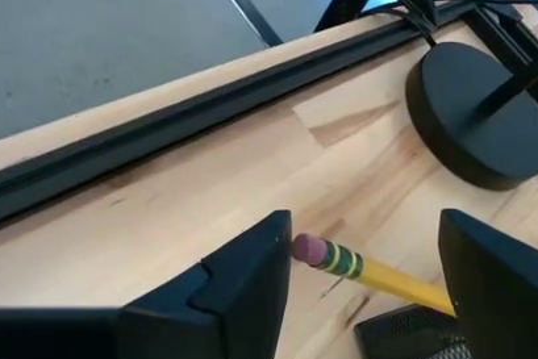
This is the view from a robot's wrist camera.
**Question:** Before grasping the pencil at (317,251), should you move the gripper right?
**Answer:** No

